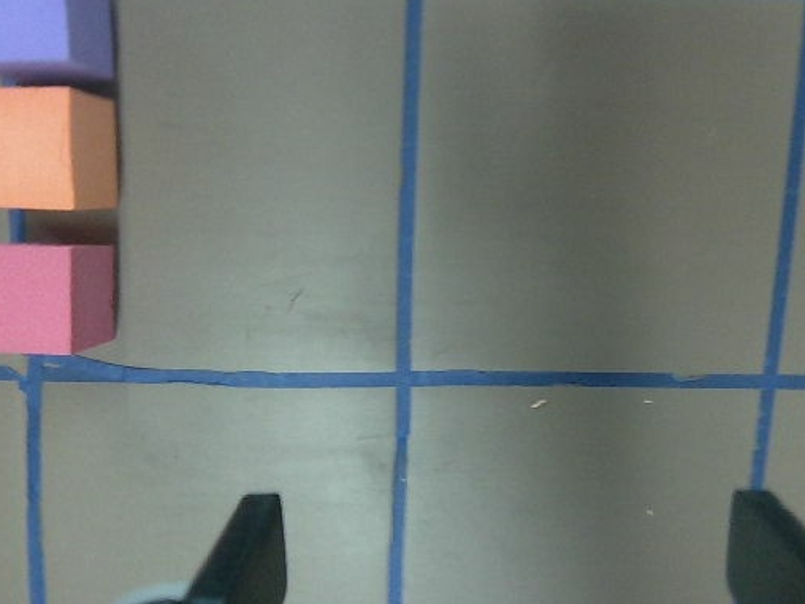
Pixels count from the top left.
how far do I still have to push forward to be even with the orange block @ (38, 151)
Answer: 0.25 meters
Where's the purple block @ (29, 5) relative to the claw, left or right?
Answer: left
Relative to the hand, does the orange block @ (38, 151) fall on the left or right?
Answer: left
Distance the end effector must still advance to come level with the purple block @ (29, 5)?
Answer: 0.24 meters
In the picture from the camera on the wrist, what's the up/down difference between the purple block @ (29, 5) and the gripper's direction line?
Answer: 0.15 meters up
